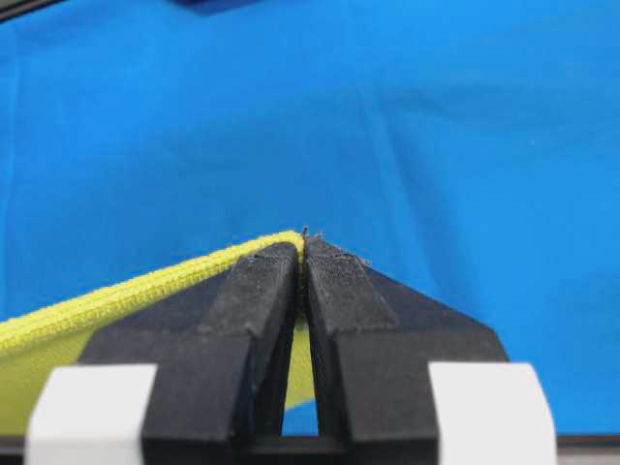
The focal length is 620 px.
**Please tell me the depth of the surface at (522, 304) as seen from the camera. Roughly is fine.**
The depth is 11 inches.

**From the camera's point of view, which is nearer: the surface at (398, 153) or the surface at (81, 46)?**
Closer: the surface at (398, 153)

**Can you tell how far the surface at (370, 48) is from the camera? Roughly is fine.**
Roughly 14 inches.

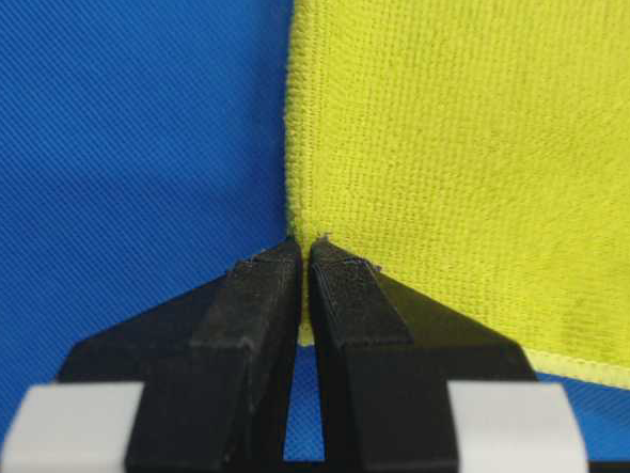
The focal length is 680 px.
**Please tell me the depth of the surface at (364, 52) as seen from the camera. Roughly is fine.**
The depth is 7 inches.

**Can you tell how far the surface at (624, 406) is from the camera? Roughly is fine.**
Roughly 6 inches.

